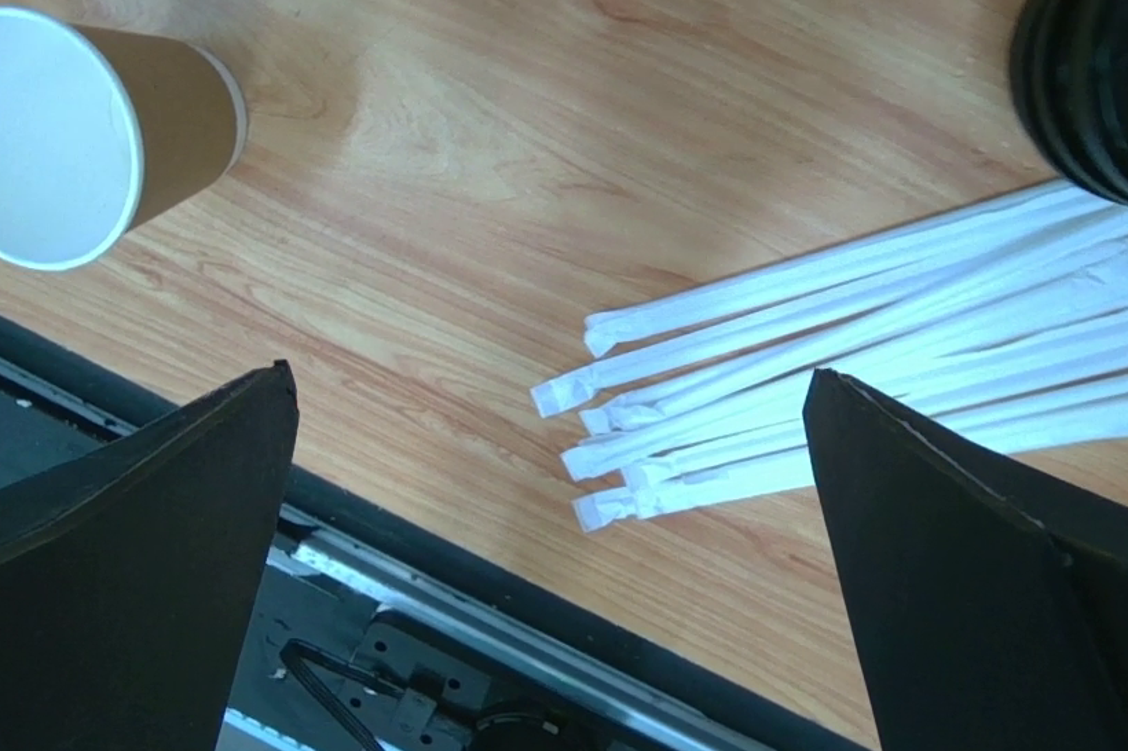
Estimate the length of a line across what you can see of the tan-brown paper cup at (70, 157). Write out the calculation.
Real span ≈ 8.5 cm
Endpoints: (48, 268), (96, 28)
Apparent span = sqrt((96 - 48)^2 + (268 - 28)^2) = 245 px
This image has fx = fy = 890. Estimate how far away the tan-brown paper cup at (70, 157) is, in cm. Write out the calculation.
Depth = focal length * real span / apparent span = 890 * 8.5 / 245 = 30.9 cm
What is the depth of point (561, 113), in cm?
35.0
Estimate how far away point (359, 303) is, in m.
0.393
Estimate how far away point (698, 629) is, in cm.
40.6
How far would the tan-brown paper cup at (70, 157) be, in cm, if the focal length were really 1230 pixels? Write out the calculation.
Depth = focal length * real span / apparent span = 1230 * 8.5 / 245 = 42.7 cm
